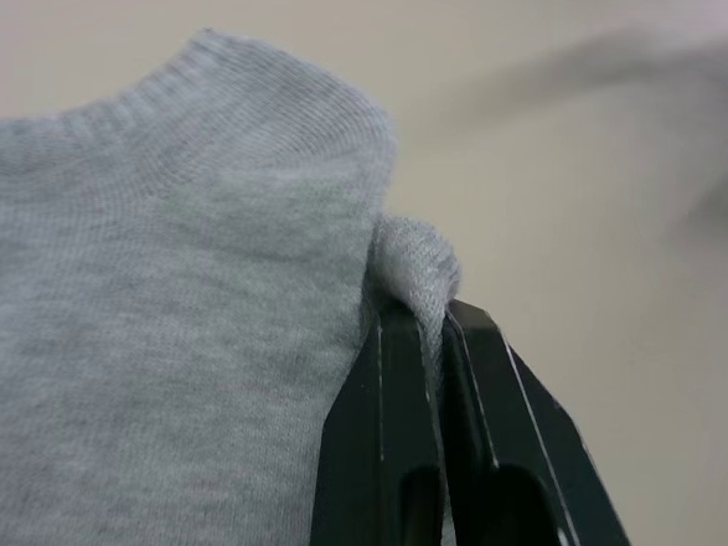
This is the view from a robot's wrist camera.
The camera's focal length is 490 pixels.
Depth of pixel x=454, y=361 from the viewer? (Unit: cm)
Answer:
7.1 cm.
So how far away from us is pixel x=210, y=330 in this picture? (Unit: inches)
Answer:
3.5 in.
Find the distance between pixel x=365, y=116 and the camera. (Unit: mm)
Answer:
110 mm.
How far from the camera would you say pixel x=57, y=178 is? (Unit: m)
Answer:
0.097 m.
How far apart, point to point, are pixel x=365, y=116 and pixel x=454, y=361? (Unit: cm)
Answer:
6.4 cm.
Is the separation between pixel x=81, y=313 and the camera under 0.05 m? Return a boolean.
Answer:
False
